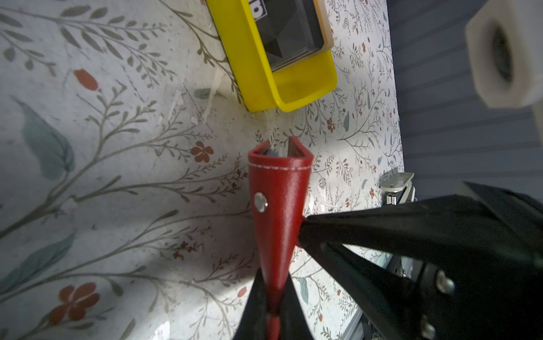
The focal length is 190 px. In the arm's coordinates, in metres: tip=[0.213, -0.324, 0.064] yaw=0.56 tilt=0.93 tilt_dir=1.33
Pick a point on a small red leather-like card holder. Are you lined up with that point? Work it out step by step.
Small red leather-like card holder: at (279, 200)
Spot straight below the gripper: (217, 257)
Offset right in the image: about -0.020 m (as if seen from straight overhead; perspective puts the point's pixel right of the landing spot)
Offset up in the image: about 0.037 m
Image right, in the arm's axes = (cos(yaw), sin(yaw)) = (cos(0.56), sin(0.56)) = (0.847, 0.531)
Image up, in the arm's axes = (-sin(yaw), cos(yaw)) = (-0.531, 0.847)
Move = offset right * image right + offset up * image up = -0.020 * (0.847, 0.531) + 0.037 * (-0.531, 0.847) = (-0.037, 0.021) m
Goal = tip + move = (0.213, -0.324) + (-0.037, 0.021) = (0.176, -0.303) m
Distance to move = sqrt((-0.037)^2 + 0.021^2) = 0.043 m
Lined up (within 0.02 m)? 0.043 >= 0.02, so no
